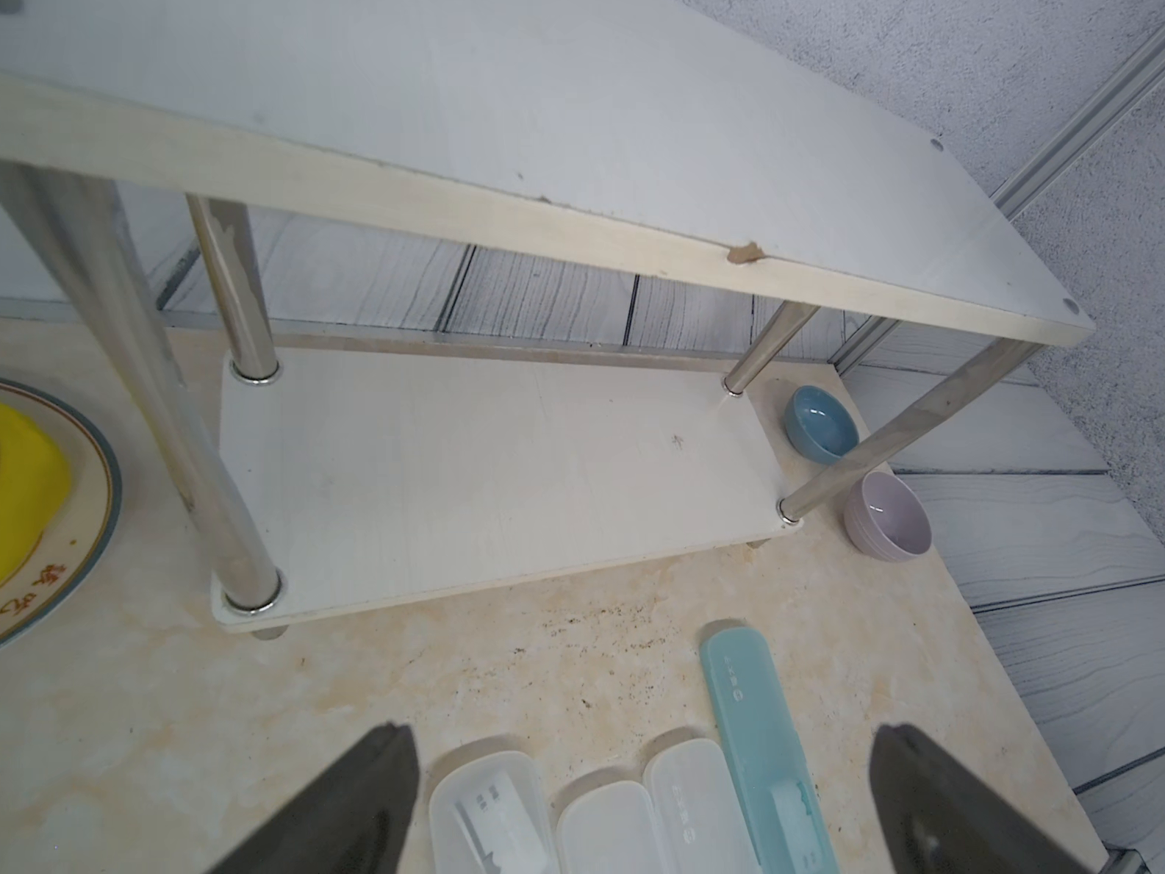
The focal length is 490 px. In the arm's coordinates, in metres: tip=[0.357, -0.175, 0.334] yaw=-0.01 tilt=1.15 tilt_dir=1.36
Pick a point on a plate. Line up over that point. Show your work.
Plate: at (56, 578)
Where the gripper would land: (427, 819)
Error right in the image: about -0.241 m
Error up in the image: about 0.108 m
Image right, in the arm's axes = (cos(yaw), sin(yaw)) = (cos(-0.01), sin(-0.01)) = (1.000, -0.010)
Image up, in the arm's axes = (-sin(yaw), cos(yaw)) = (0.010, 1.000)
Move = error right * image right + error up * image up = -0.241 * (1.000, -0.010) + 0.108 * (0.010, 1.000) = (-0.240, 0.110) m
Goal = tip + move = (0.357, -0.175) + (-0.240, 0.110) = (0.117, -0.065) m
Length of the move = sqrt((-0.240)^2 + 0.110^2) = 0.264 m
Lined up before the move (within 0.02 m)? 0.264 >= 0.02, so no
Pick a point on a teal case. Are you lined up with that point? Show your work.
Teal case: at (761, 743)
Where the gripper would land: (427, 819)
Error right in the image: about 0.274 m
Error up in the image: about 0.060 m
Image right, in the arm's axes = (cos(yaw), sin(yaw)) = (cos(-0.01), sin(-0.01)) = (1.000, -0.010)
Image up, in the arm's axes = (-sin(yaw), cos(yaw)) = (0.010, 1.000)
Move = error right * image right + error up * image up = 0.274 * (1.000, -0.010) + 0.060 * (0.010, 1.000) = (0.275, 0.057) m
Goal = tip + move = (0.357, -0.175) + (0.275, 0.057) = (0.632, -0.118) m
Length of the move = sqrt(0.275^2 + 0.057^2) = 0.281 m
Lined up (within 0.02 m)? 0.281 >= 0.02, so no
